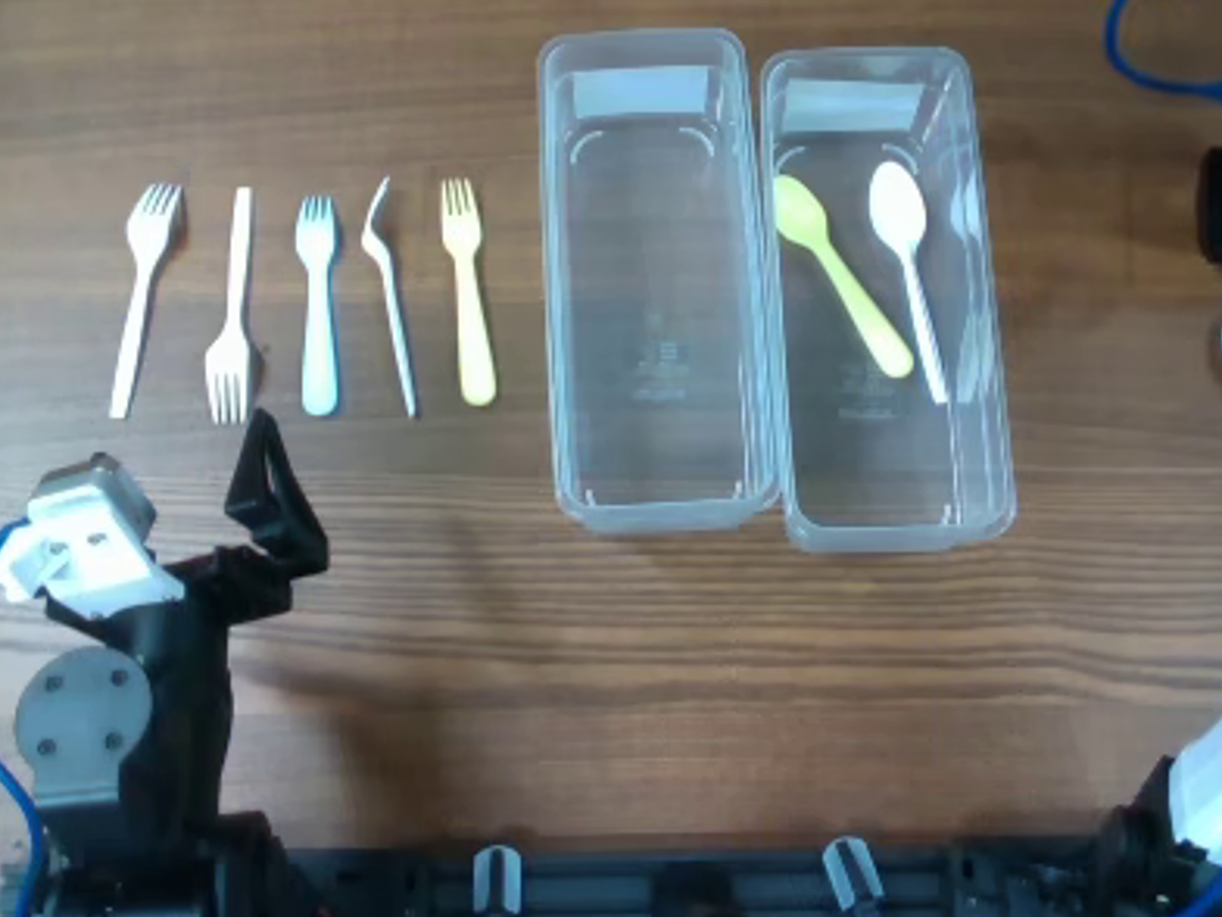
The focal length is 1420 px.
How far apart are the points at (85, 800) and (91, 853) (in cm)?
6.7
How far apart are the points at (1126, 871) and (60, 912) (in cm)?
50.3
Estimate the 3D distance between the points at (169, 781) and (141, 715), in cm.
5.3
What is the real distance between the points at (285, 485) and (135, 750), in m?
0.187
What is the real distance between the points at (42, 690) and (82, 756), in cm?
3.5
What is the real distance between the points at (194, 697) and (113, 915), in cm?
10.0
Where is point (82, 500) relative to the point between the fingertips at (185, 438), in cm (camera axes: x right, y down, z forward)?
-4.7, 3.1, -2.1
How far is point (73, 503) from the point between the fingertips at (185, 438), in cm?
6.5
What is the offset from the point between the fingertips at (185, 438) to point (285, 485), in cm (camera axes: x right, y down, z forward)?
5.9, 2.3, -2.1
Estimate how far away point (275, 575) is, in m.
0.718
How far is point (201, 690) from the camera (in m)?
0.669
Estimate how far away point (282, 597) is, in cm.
71.3
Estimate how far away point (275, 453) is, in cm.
74.2
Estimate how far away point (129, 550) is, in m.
0.693
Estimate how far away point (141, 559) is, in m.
0.693
